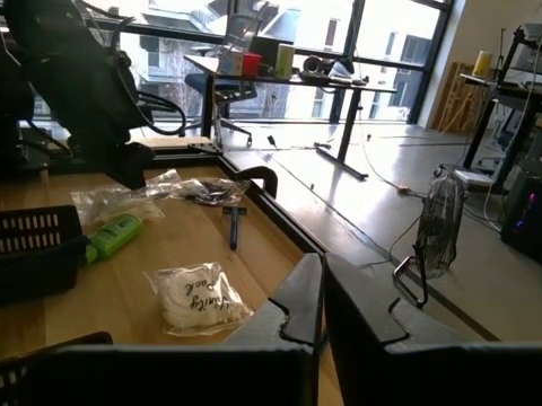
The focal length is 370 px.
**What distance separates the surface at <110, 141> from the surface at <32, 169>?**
0.23 m

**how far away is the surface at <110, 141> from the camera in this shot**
0.47 m

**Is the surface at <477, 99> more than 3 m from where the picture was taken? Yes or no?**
yes

